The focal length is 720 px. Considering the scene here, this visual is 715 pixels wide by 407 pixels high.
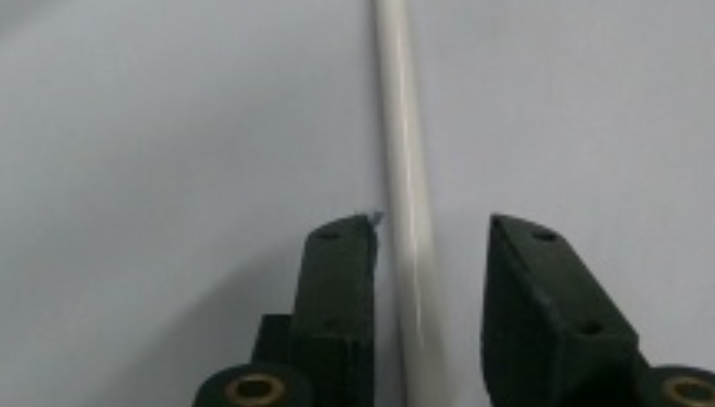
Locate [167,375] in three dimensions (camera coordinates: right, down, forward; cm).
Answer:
(-3.1, 2.8, 11.7)

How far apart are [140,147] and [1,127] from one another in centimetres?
2.5

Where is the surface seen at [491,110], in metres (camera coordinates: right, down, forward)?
(0.026, -0.018, 0.141)

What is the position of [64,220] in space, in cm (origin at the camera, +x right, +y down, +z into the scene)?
(-5.1, 0.3, 12.6)

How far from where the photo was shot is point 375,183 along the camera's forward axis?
0.437 feet

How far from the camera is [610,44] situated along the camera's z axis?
0.489 ft

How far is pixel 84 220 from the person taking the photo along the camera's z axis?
0.414 ft

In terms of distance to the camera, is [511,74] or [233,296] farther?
[511,74]

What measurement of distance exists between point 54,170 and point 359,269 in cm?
7.2

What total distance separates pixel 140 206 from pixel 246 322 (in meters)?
0.03

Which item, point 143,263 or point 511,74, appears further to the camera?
point 511,74

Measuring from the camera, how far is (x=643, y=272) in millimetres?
131

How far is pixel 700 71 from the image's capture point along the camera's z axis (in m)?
0.15

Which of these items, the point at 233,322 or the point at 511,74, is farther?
the point at 511,74

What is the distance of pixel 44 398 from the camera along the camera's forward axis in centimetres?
11.4

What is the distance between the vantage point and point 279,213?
0.425ft

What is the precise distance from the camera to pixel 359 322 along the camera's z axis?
2.93 inches

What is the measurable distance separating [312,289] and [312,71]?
70 millimetres

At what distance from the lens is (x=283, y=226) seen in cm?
12.9
